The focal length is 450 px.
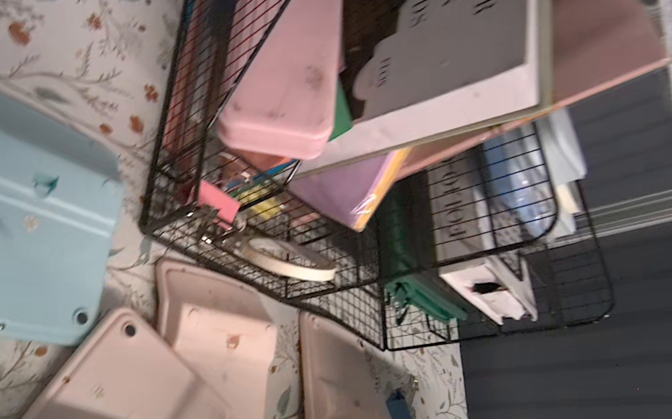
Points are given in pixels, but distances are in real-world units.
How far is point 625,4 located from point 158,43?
371 mm

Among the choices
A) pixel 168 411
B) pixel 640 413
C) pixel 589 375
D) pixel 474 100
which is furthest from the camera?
pixel 589 375

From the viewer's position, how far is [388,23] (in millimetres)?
411

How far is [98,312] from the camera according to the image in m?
0.290

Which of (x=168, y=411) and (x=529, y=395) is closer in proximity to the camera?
(x=168, y=411)

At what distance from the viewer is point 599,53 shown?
0.375 meters

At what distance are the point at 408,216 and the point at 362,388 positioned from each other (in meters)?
0.188

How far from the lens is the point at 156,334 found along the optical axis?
290 mm

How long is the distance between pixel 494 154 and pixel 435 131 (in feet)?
0.264

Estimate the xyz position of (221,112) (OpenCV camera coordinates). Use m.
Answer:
(-0.089, -0.069, 0.336)

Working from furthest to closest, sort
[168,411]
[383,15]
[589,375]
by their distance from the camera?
[589,375], [383,15], [168,411]

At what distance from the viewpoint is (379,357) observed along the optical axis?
2.029 ft

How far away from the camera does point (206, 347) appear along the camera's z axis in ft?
1.088

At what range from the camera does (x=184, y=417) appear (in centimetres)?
28.3

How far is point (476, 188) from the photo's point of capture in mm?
456

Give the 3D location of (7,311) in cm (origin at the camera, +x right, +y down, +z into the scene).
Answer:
(-19.2, 5.6, 22.7)

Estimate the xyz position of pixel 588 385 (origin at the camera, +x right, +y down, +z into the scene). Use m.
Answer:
(0.394, 0.272, 0.831)

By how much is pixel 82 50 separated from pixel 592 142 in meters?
0.719

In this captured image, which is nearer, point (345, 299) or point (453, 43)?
point (453, 43)

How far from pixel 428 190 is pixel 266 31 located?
0.219 metres

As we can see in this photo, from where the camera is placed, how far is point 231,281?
40.4 centimetres

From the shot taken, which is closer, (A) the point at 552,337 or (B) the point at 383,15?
(B) the point at 383,15

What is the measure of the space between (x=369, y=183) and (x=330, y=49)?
0.109m
